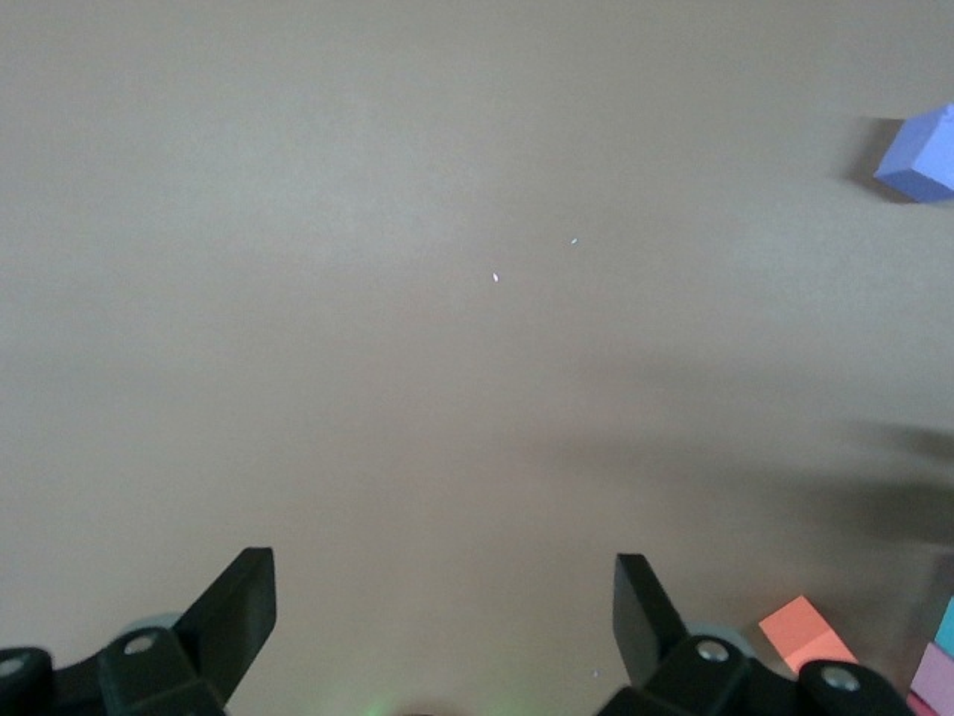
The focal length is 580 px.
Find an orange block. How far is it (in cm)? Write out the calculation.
Pixel: (796, 630)
Endpoints: (784, 660), (828, 625)
Apparent size = √((828 − 784)² + (660 − 625)²) = 56 px
Real size ≈ 6.1 cm
Distance from the camera = focal length × real size ÷ apparent size = 580 × 6.1 ÷ 56 = 63.2 cm
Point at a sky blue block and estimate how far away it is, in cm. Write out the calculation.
Pixel: (915, 167)
Endpoints: (914, 117), (914, 199)
Apparent size = 199 − 117 = 82 px
Real size ≈ 7.6 cm
Distance from the camera = focal length × real size ÷ apparent size = 580 × 7.6 ÷ 82 = 53.8 cm
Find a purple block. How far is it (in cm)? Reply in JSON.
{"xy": [932, 686], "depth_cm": 65.1}
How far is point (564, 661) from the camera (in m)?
0.69
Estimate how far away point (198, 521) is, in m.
0.68
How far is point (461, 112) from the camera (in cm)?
58.5
